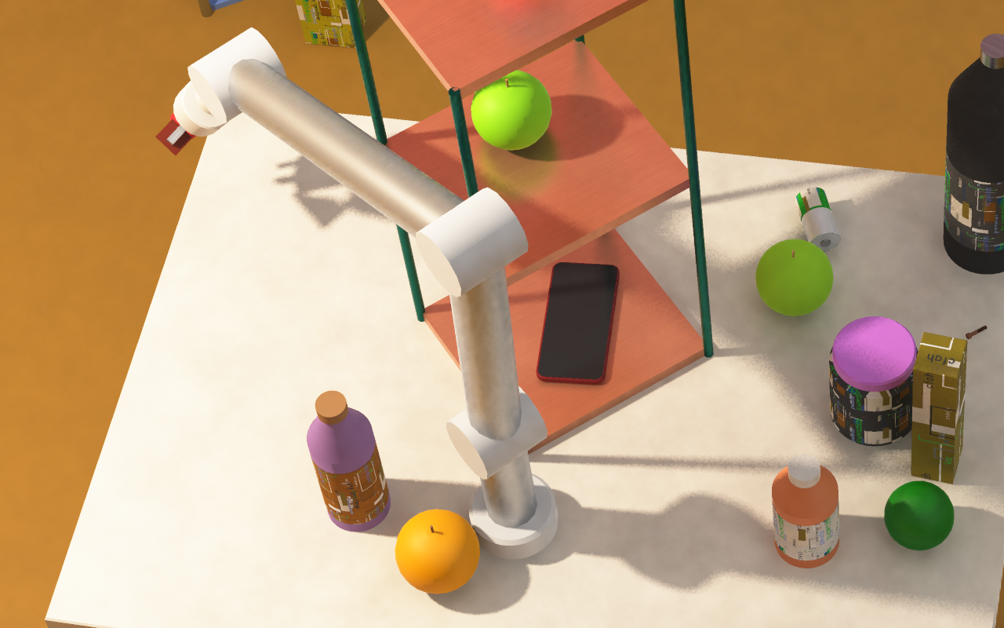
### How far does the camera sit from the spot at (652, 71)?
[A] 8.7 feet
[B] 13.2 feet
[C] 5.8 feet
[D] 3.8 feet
B

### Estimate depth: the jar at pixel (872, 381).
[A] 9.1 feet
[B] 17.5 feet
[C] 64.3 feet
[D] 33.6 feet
A

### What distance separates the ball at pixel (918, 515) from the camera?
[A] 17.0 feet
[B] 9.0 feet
B

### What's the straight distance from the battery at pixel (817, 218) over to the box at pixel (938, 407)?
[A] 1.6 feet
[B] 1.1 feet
B

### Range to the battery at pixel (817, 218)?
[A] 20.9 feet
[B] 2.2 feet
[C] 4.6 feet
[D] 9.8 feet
D

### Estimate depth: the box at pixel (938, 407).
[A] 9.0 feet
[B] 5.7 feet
A

